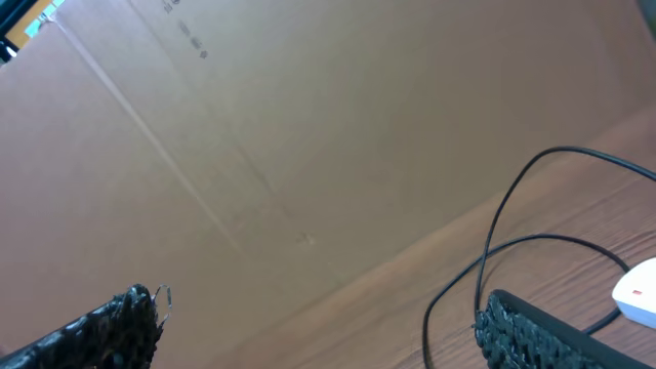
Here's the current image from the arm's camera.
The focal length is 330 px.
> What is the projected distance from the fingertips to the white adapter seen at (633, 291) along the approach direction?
14.3 centimeters
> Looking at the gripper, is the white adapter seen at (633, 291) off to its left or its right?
right
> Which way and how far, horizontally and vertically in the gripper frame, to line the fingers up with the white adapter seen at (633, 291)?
right 25.7 centimeters, then down 12.6 centimeters
